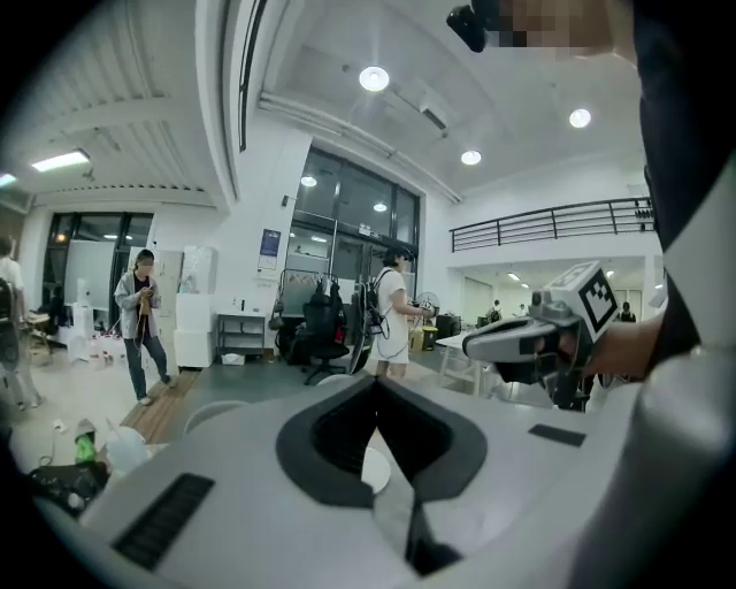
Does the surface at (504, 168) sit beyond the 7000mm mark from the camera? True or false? false
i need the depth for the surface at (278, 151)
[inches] Approximately 102.9in.
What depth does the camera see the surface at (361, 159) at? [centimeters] It's about 359.0cm away.
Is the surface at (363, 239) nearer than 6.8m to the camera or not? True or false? true
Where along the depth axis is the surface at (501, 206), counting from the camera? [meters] Approximately 3.844m.
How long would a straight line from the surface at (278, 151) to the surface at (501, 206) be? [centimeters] ~554.4cm
